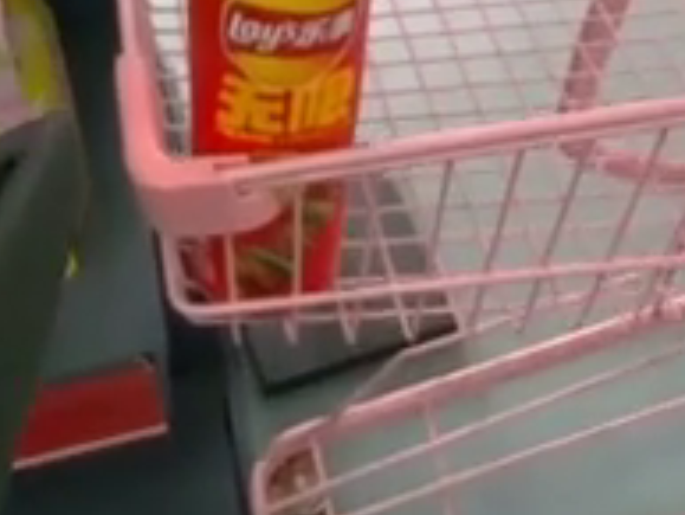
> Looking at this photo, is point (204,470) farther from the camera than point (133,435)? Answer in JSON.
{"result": true}
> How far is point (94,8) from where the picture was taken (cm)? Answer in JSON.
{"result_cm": 77.8}
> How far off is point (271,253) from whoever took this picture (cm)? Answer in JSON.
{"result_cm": 48.3}
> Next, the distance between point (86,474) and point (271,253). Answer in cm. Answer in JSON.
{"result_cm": 63.0}
